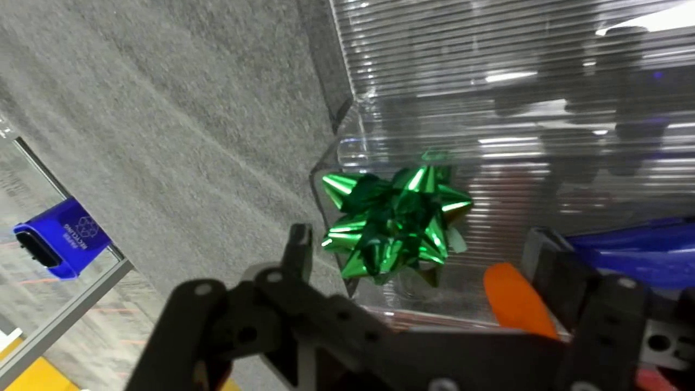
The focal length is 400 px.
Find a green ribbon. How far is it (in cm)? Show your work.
Location: (399, 222)
Edges: (397, 172), (397, 270)
Apparent span = 270 - 172 = 98 px
Physical span ≈ 4.2 cm
Distance from the camera = focal length · physical span / apparent span = 400 · 4.2 / 98 = 17.1 cm
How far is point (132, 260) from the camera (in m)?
0.42
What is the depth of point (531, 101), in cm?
17.9
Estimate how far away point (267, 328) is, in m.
0.11
